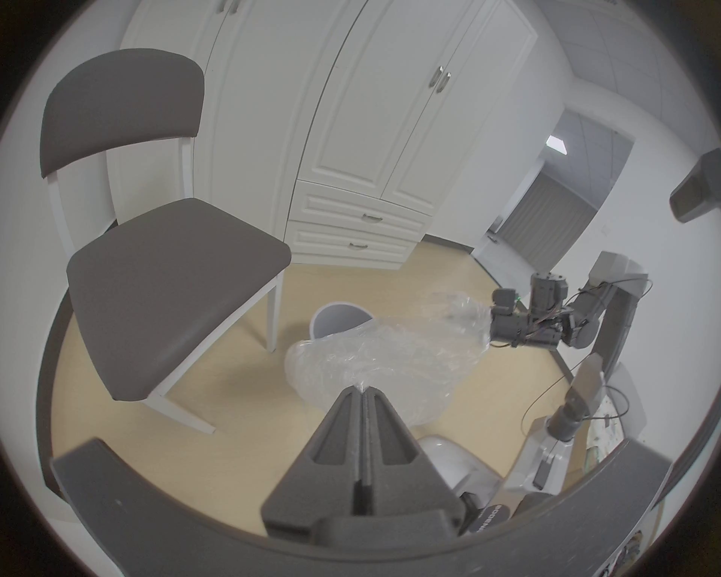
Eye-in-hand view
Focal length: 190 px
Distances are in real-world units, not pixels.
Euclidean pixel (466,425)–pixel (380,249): 101.2cm
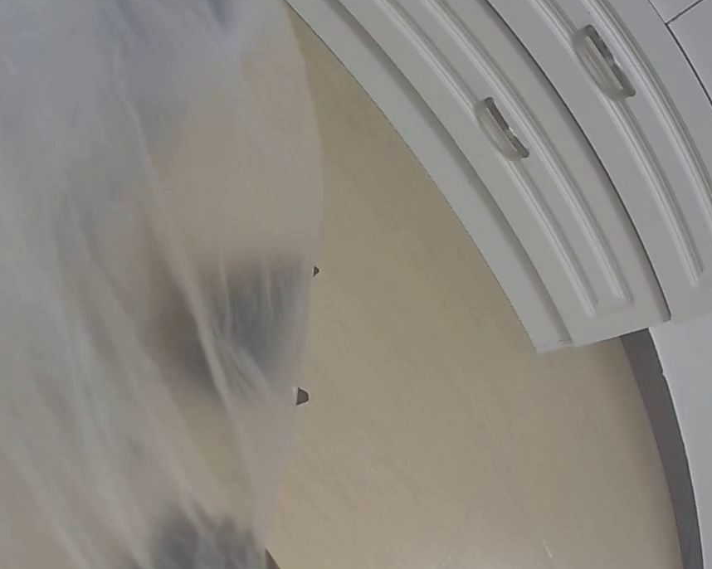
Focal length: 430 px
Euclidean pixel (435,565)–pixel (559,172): 57.8cm
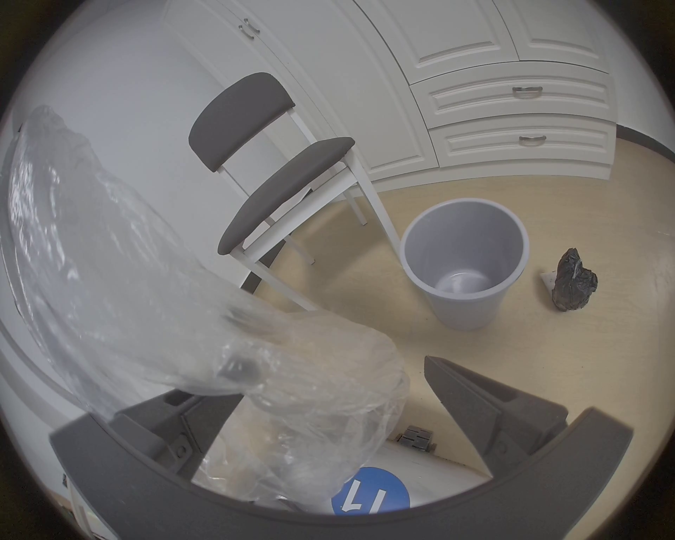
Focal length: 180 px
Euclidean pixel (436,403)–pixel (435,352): 12.3cm
